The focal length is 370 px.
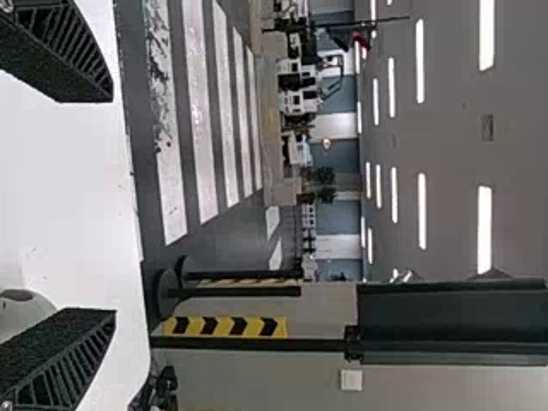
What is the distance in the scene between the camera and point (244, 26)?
545.4 cm

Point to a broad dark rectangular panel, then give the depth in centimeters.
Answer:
[459, 322], 145.4 centimeters

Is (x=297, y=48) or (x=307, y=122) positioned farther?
(x=307, y=122)

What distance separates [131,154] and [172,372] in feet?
4.54

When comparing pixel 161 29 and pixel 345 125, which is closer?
pixel 161 29

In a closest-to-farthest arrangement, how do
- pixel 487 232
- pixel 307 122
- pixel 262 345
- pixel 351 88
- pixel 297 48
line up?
pixel 262 345 < pixel 487 232 < pixel 297 48 < pixel 307 122 < pixel 351 88

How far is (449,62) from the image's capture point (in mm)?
4779

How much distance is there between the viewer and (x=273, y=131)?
717.4 centimetres

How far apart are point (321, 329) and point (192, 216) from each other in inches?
53.70

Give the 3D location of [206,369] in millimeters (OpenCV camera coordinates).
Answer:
(-435, 1047, 2355)

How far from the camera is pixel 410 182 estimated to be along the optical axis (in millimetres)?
7051

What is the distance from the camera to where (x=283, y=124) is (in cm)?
956.2

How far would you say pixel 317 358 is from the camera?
227.1 cm

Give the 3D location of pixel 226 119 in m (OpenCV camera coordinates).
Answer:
(-0.541, -0.987, 4.216)

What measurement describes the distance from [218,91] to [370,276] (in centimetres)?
1051.1

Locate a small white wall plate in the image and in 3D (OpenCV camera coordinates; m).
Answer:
(351, 381), at (0.464, 1.055, 2.255)

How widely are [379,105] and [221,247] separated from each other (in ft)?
24.77

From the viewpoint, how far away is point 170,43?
104.59 inches

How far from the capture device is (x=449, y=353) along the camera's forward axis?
1461 mm
